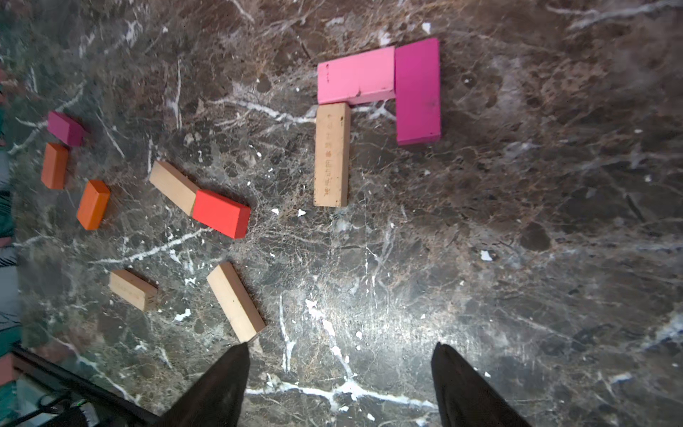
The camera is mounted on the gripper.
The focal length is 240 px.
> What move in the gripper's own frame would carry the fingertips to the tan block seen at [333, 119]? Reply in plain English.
Your fingertips get to the tan block seen at [333, 119] if you move the hand 0.006 meters left, 0.069 meters up and 0.139 meters forward.
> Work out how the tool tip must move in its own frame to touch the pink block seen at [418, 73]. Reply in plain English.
Reaching the pink block seen at [418, 73] means the fingers travel 0.053 meters right, 0.098 meters up and 0.125 meters forward.
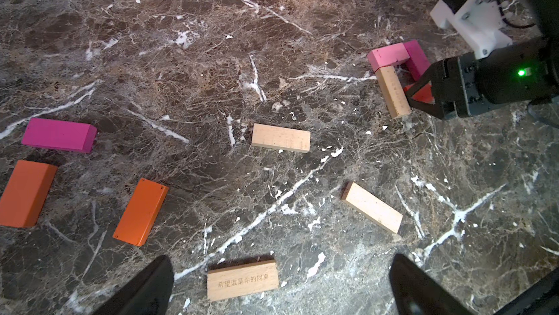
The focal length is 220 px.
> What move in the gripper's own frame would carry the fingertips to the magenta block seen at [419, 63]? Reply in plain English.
Your fingertips get to the magenta block seen at [419, 63] if you move the hand 0.225 meters right, 0.027 meters up and 0.307 meters forward.
